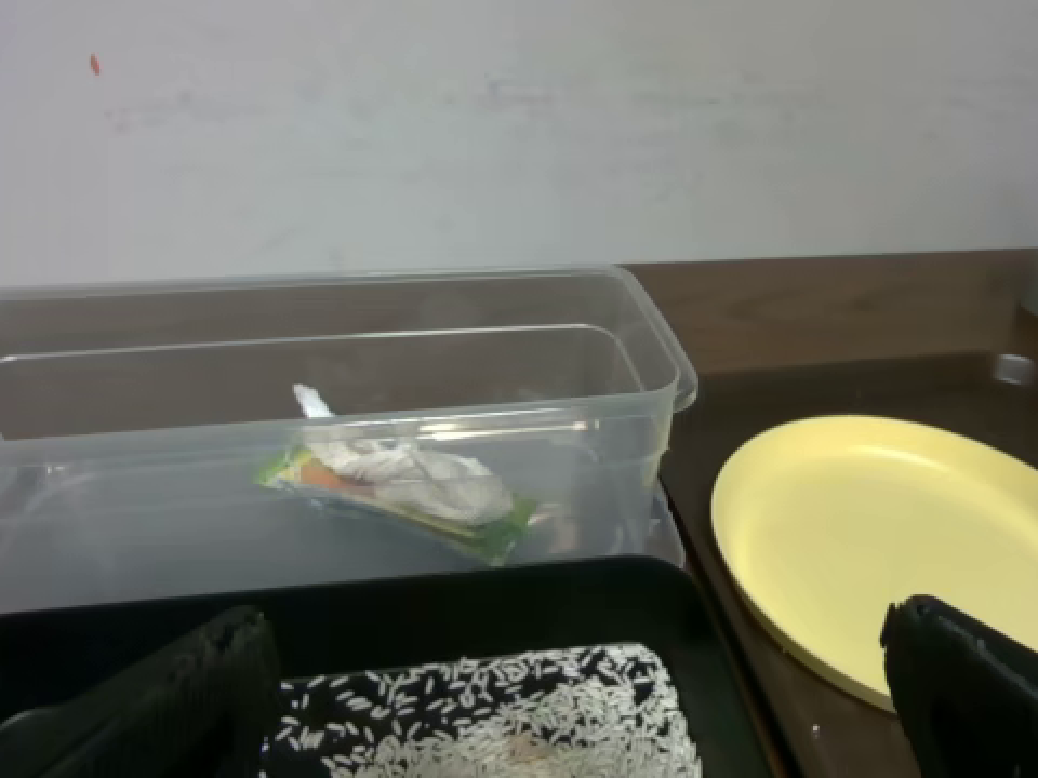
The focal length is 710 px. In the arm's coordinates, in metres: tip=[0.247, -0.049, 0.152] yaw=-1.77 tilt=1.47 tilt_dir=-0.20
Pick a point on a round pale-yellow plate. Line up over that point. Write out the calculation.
Round pale-yellow plate: at (876, 511)
Where the gripper would land: below the picture
Error right in the picture: about 0.159 m
Error up in the picture: about 0.206 m
Picture right, in the arm's axes = (cos(yaw), sin(yaw)) = (cos(-1.77), sin(-1.77)) = (-0.198, -0.980)
Picture up, in the arm's axes = (-sin(yaw), cos(yaw)) = (0.980, -0.198)
Move = error right * picture right + error up * picture up = 0.159 * (-0.198, -0.980) + 0.206 * (0.980, -0.198) = (0.170, -0.197) m
Target = tip + move = (0.247, -0.049) + (0.170, -0.197) = (0.417, -0.246) m
Length of the move = sqrt(0.170^2 + (-0.197)^2) = 0.260 m
Lined up before the move (within 0.02 m)? 0.260 >= 0.02, so no
